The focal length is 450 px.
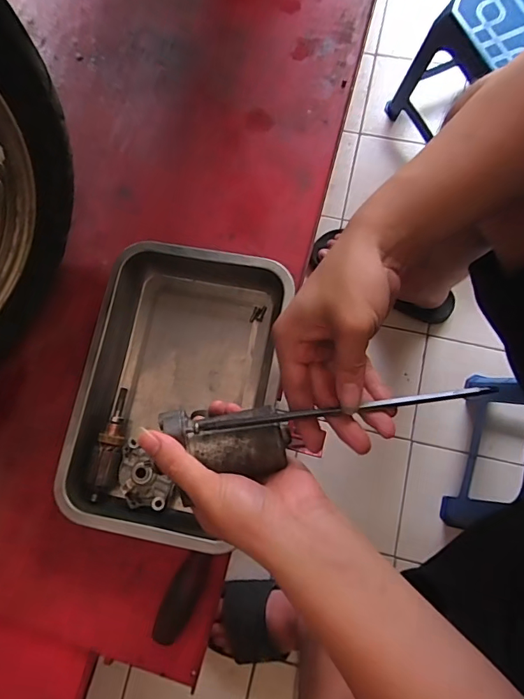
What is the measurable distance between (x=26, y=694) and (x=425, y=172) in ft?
2.037

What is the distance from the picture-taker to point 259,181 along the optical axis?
57.7cm

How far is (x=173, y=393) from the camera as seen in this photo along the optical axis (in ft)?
1.743

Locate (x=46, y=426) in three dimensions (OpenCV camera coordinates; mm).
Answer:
(-264, 94, 559)

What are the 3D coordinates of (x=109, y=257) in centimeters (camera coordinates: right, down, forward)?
(-19.2, -11.7, 57.2)

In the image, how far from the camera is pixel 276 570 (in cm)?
29.4

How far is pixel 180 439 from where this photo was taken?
32.5 centimetres

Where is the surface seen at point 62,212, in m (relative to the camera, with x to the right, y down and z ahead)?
(-0.221, -0.151, 0.499)

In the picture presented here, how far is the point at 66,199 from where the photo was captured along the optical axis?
0.497 meters

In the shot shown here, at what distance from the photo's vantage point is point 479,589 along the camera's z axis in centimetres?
43.3

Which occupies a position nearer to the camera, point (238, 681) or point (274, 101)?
point (274, 101)

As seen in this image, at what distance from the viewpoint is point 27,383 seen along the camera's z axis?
0.570 metres

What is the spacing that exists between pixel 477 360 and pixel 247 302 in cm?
51.3

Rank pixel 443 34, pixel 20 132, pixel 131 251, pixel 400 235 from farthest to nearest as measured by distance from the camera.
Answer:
1. pixel 443 34
2. pixel 131 251
3. pixel 20 132
4. pixel 400 235

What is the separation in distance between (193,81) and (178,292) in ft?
0.994

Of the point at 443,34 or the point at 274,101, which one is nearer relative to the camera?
the point at 274,101

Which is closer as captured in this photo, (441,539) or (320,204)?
(320,204)

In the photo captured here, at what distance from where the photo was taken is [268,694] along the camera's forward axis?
2.485 feet

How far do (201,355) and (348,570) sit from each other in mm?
307

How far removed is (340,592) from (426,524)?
0.583m

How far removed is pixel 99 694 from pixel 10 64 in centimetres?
90.2

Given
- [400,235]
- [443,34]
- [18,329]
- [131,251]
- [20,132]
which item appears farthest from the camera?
[443,34]

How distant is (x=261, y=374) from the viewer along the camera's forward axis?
0.537m
